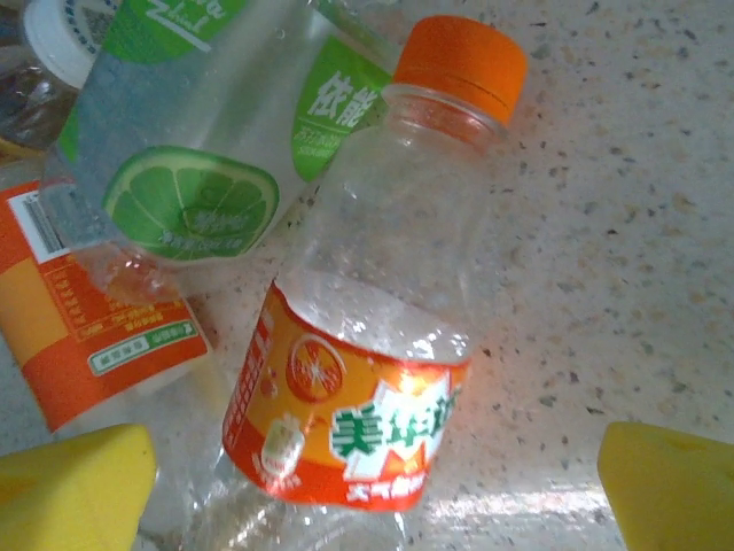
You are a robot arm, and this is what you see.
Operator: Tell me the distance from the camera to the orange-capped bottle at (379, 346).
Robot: Somewhere near 0.094m.
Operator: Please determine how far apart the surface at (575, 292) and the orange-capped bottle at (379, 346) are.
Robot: approx 0.060m
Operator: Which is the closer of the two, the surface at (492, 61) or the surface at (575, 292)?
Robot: The nearer one is the surface at (492, 61).
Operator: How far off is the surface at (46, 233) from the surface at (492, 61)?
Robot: Looks like 0.141m.
